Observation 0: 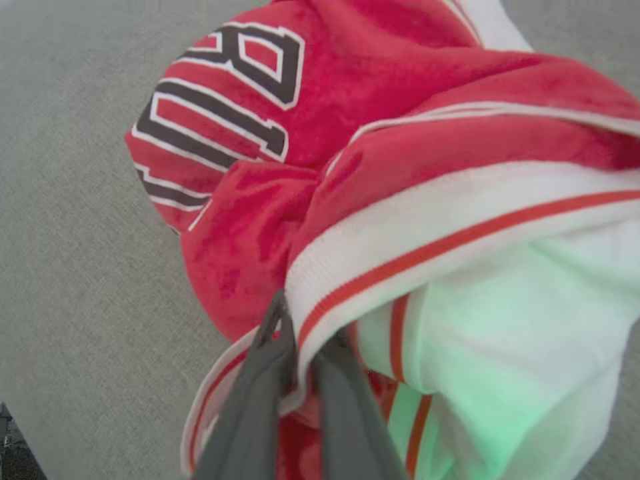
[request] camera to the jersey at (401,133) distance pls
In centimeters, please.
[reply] 9.1 cm.
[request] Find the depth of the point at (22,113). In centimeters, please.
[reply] 22.1 cm.
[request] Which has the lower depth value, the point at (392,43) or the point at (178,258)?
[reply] The point at (392,43).
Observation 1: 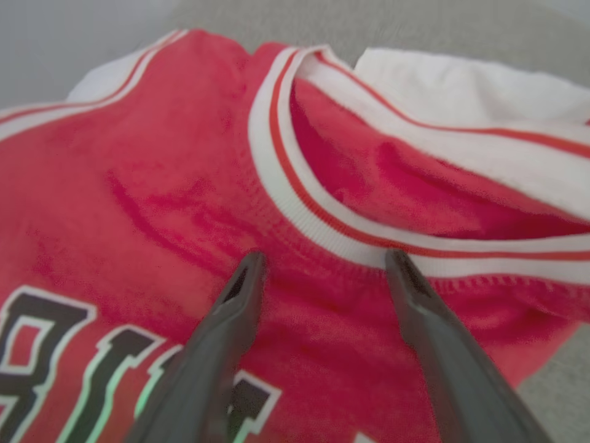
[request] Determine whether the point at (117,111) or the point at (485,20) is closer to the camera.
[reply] The point at (117,111).
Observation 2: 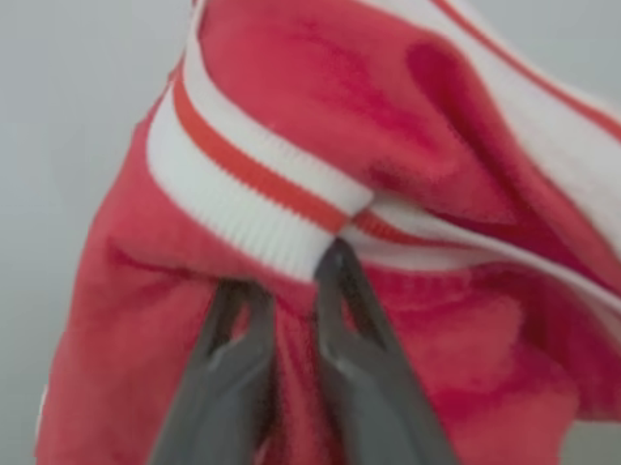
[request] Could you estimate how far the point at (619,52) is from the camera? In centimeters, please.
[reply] 43.0 cm.
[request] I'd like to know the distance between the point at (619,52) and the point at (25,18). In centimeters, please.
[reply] 44.2 cm.
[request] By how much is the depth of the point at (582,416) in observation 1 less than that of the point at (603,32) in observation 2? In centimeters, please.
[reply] 32.0 cm.
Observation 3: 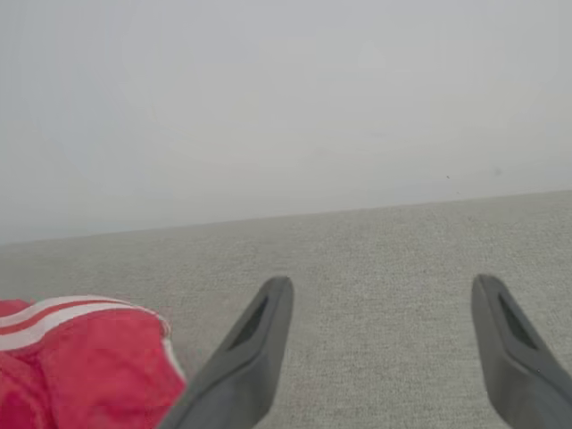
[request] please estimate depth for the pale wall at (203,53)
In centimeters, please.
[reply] 51.7 cm.
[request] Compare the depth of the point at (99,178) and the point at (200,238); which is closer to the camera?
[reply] The point at (200,238).
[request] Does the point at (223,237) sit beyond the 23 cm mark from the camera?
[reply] Yes.
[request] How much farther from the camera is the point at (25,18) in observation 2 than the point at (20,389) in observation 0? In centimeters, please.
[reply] 32.6 cm.
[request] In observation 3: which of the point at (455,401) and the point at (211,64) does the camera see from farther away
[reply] The point at (211,64).
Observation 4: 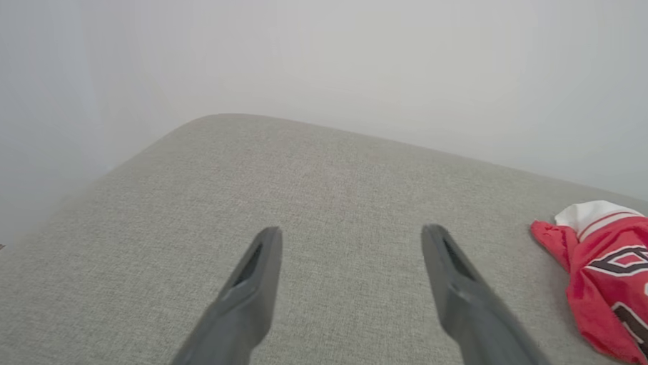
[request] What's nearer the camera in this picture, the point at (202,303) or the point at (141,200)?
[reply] The point at (202,303).
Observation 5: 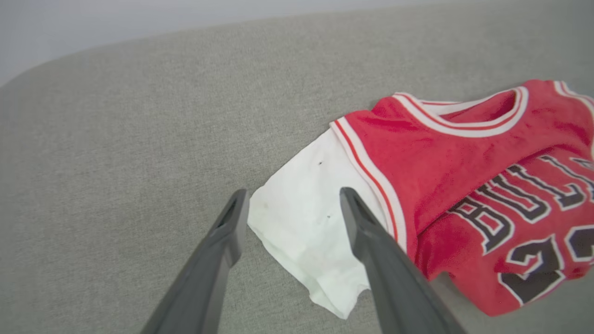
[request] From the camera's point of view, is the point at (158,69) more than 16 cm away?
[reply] Yes.
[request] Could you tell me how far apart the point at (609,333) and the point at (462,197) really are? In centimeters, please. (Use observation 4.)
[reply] 16.5 cm.
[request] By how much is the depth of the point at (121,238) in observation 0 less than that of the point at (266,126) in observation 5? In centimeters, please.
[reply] 5.8 cm.
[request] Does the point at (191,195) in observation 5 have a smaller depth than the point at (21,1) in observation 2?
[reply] Yes.
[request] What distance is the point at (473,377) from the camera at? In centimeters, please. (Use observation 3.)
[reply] 21.5 cm.
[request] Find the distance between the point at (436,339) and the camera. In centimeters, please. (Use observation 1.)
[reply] 6.9 cm.
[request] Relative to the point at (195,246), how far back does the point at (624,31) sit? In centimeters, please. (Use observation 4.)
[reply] 22.9 cm.
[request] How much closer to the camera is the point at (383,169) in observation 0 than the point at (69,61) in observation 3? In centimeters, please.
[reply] 45.3 cm.
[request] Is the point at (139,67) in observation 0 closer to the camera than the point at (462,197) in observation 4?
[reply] Yes.
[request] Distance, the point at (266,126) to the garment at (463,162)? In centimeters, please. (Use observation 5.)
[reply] 18.8 cm.
